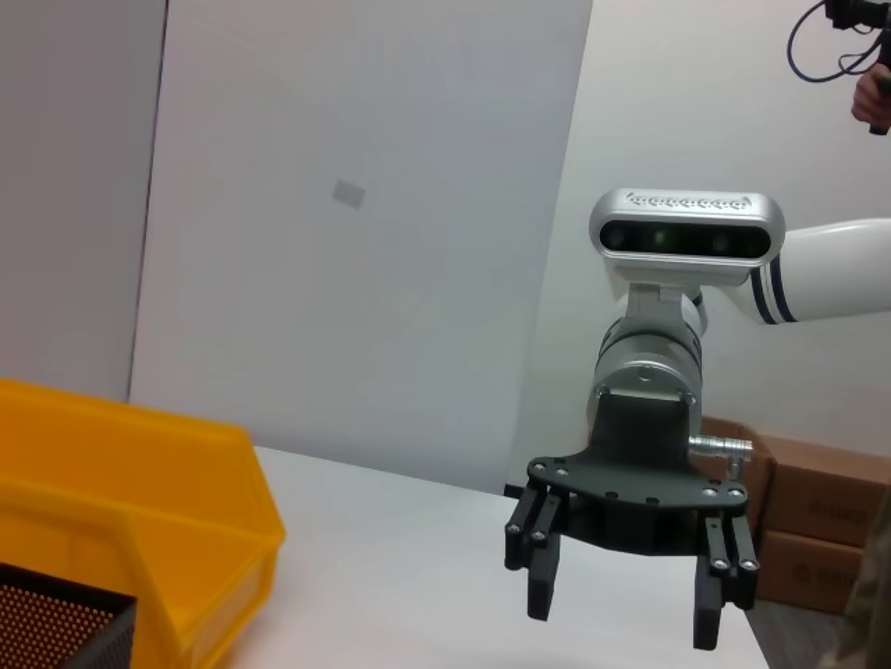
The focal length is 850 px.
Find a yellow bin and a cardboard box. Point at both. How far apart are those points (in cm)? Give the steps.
Yellow bin: pixel (146, 505), depth ≈ 51.9 cm
Cardboard box: pixel (809, 572), depth ≈ 251.9 cm
Difference in the image plane ≈ 140.1 cm
Depth difference = 251.9 - 51.9 = 200.0 cm
Distance = √(difference in the image plane² + depth difference²) = √(140.1² + 200.0²) = 244.2 cm
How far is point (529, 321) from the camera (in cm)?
83.0
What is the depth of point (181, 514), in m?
0.52
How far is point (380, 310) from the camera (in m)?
0.84
